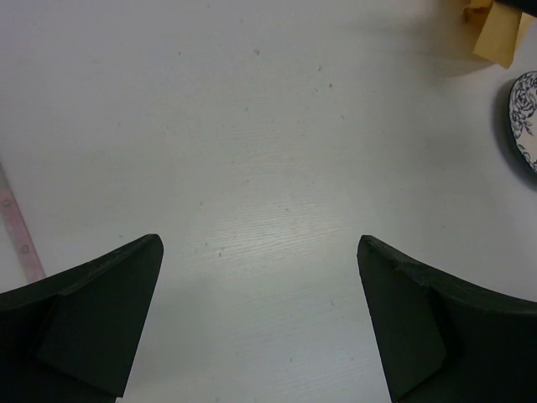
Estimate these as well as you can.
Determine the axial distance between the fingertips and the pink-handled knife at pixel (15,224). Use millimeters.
roughly 92 mm
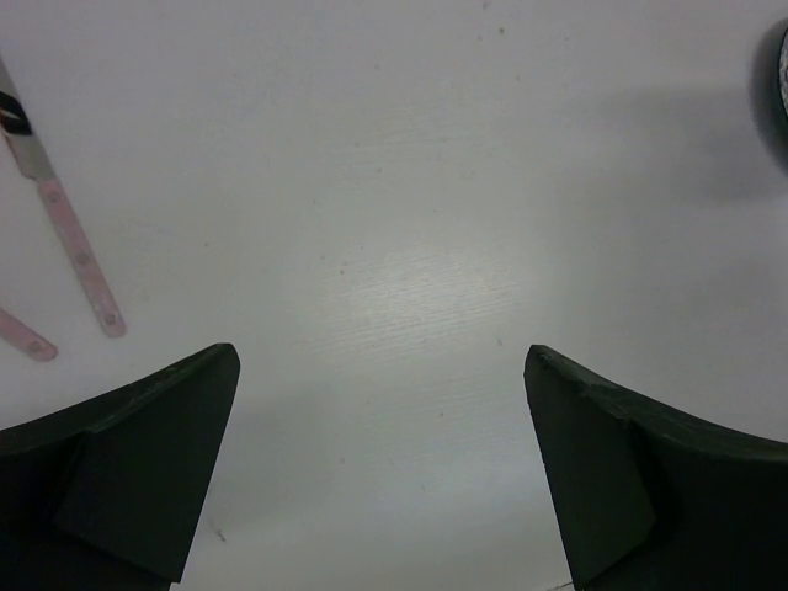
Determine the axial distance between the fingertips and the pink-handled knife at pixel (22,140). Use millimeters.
roughly 207 mm
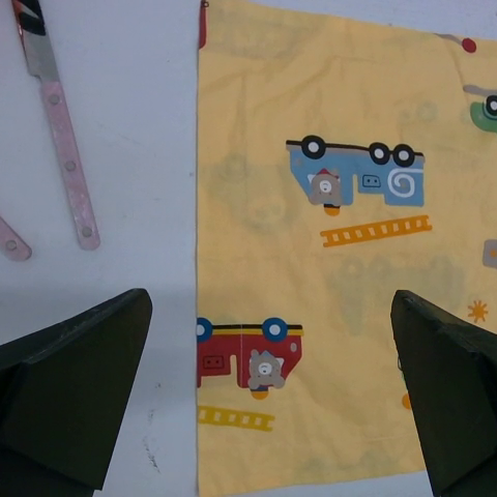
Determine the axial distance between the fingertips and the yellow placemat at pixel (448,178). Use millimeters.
roughly 177 mm
